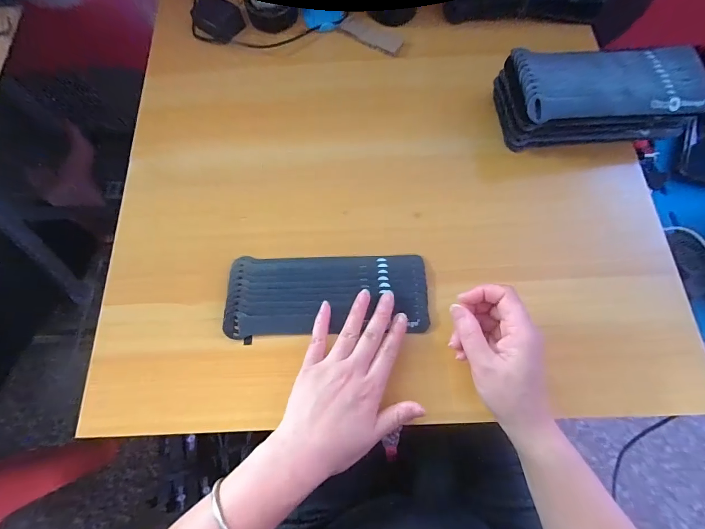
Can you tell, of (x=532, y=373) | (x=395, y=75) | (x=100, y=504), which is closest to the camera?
(x=532, y=373)

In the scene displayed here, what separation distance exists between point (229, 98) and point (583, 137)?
444 millimetres

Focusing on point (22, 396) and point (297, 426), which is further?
point (22, 396)

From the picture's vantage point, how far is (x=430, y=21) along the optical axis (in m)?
0.492

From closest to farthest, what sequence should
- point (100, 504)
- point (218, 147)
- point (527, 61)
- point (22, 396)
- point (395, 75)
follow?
1. point (527, 61)
2. point (218, 147)
3. point (395, 75)
4. point (22, 396)
5. point (100, 504)

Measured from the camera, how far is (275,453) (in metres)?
0.267

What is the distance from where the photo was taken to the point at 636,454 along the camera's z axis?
2.539 feet

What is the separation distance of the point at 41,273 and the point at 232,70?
1.711 ft

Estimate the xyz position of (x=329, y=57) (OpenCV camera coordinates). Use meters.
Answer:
(-0.032, -0.293, 0.479)

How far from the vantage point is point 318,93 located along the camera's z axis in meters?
0.474

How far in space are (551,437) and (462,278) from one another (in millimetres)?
238

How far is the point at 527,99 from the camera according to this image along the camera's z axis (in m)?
0.352

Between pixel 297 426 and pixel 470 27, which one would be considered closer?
pixel 297 426

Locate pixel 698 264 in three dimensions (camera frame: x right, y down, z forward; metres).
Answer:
(0.439, -0.001, 0.436)

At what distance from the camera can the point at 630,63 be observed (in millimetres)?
393

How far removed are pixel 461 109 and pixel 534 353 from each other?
34.4cm

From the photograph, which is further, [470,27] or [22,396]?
[22,396]

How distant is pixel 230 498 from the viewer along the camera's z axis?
0.253 metres

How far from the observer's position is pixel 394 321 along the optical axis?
1.107 feet

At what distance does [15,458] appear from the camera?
56.5cm

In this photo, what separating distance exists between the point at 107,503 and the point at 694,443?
1.268 m

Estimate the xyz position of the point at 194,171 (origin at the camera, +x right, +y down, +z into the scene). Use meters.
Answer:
(-0.190, -0.113, 0.415)

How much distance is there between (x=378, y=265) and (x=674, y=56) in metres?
0.441
